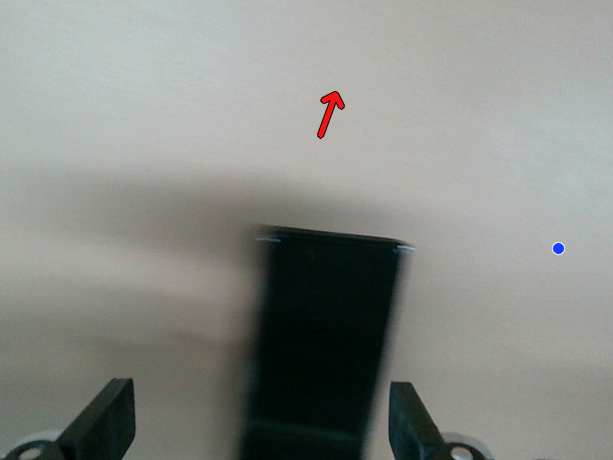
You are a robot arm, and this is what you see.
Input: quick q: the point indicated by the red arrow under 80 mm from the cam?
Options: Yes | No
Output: No
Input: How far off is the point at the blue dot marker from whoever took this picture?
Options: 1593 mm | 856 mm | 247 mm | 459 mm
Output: 247 mm
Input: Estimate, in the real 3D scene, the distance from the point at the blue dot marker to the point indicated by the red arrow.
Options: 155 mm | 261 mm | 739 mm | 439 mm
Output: 155 mm
